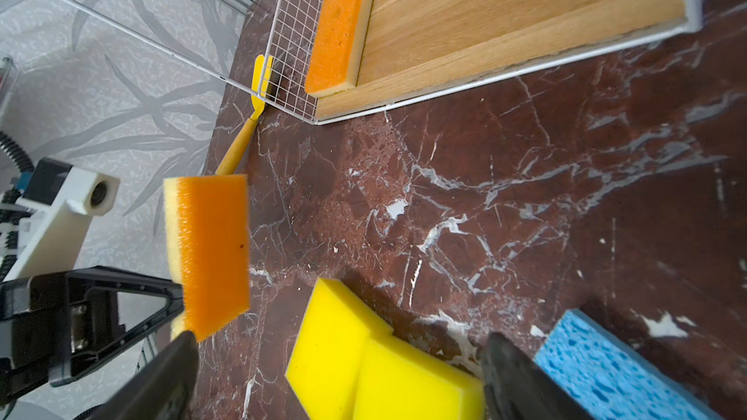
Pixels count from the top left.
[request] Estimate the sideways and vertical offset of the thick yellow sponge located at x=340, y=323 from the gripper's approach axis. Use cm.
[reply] Right: 1cm, down: 12cm.
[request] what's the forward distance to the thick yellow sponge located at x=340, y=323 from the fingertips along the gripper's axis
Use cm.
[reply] Around 10cm.
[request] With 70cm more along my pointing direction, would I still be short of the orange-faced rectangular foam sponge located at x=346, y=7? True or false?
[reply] False.
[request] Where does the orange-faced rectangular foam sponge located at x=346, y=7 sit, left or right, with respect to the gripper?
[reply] Right.
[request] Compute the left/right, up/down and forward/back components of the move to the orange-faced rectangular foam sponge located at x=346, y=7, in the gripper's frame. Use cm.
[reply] Right: 1cm, up: 8cm, forward: 31cm.
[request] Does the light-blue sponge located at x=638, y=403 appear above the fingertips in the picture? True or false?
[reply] False.
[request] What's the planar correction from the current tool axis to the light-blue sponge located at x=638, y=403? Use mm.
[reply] Right: 121mm, down: 47mm.
